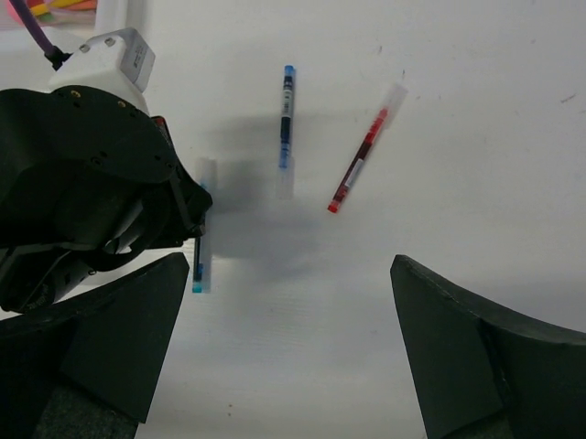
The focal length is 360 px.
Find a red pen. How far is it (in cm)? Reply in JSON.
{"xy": [396, 96], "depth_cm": 35.3}
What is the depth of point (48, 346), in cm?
7.1
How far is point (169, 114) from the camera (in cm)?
40.2
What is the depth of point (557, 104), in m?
0.323
